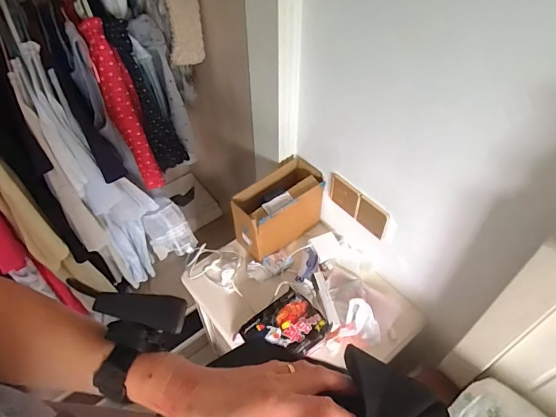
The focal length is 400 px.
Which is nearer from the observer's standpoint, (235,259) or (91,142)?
(91,142)

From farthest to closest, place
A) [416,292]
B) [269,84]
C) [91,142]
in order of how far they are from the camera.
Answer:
[269,84] → [416,292] → [91,142]

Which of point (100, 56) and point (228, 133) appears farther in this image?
point (228, 133)

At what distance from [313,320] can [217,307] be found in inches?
9.66

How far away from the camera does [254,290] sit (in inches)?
37.58

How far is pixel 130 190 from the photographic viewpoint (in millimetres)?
889

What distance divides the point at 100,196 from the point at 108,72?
251 millimetres

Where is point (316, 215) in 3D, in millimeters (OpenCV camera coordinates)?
(102, 18, 1059)

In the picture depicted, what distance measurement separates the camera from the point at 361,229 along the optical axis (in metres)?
1.011

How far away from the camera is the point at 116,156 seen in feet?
2.754

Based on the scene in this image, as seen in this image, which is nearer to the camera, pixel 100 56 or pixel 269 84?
pixel 100 56

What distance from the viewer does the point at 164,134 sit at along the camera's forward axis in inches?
34.65

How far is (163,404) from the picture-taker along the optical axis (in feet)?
0.977

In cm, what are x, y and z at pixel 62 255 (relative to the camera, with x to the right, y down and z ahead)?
(-46.5, 10.1, 85.7)

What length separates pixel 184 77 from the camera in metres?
1.028

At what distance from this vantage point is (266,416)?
0.985ft

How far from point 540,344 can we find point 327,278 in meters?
0.459

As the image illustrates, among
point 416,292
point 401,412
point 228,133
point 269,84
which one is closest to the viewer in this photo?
point 401,412

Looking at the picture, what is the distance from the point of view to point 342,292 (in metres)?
0.959

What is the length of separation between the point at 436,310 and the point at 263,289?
1.318 feet

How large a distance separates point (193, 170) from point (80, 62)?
30.13 inches

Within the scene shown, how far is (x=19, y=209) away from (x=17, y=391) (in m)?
0.474

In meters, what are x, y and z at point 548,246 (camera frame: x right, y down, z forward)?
(0.353, 0.050, 0.515)
